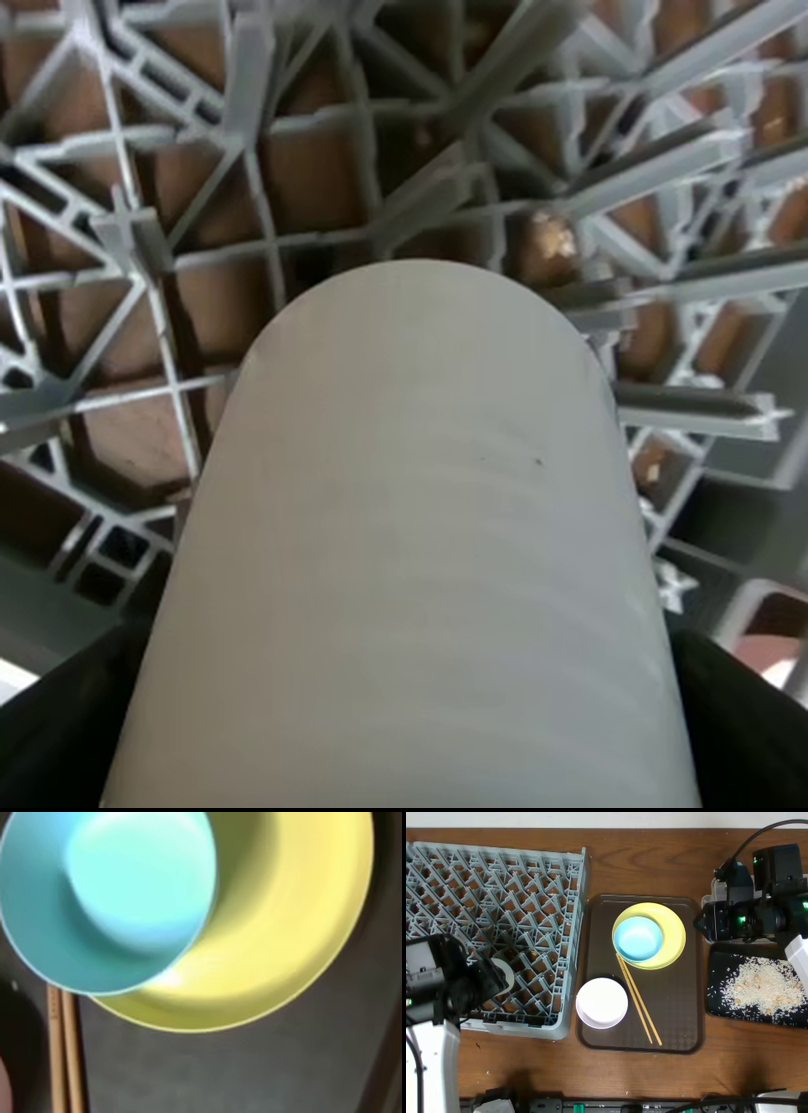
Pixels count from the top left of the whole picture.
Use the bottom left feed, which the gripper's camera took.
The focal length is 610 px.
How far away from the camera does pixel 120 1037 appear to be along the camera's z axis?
0.341 m

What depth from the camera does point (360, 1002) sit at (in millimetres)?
303

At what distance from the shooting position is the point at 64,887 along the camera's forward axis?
1.115 feet

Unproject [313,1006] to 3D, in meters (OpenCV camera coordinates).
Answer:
(0.057, 0.022, 0.310)

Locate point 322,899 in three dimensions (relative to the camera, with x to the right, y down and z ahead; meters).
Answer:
(0.060, -0.031, 0.302)

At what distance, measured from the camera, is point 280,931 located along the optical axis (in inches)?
12.22

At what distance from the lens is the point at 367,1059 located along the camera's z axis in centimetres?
30.3

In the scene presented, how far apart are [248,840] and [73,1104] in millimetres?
177

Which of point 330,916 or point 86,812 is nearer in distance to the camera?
point 330,916

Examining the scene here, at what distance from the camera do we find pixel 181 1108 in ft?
1.083

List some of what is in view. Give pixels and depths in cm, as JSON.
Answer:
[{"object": "blue bowl", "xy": [106, 874], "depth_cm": 33.7}, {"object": "yellow plate", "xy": [289, 836], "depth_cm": 31.0}]

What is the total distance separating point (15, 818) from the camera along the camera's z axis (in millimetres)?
306

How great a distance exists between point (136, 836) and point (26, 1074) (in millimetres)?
155

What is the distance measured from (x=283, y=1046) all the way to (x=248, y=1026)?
0.069 feet

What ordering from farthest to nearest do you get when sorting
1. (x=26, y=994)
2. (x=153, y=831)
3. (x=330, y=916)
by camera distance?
(x=26, y=994)
(x=153, y=831)
(x=330, y=916)

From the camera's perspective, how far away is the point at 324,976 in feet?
1.011

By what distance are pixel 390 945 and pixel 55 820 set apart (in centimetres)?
18.6

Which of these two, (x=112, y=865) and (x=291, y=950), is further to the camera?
(x=112, y=865)
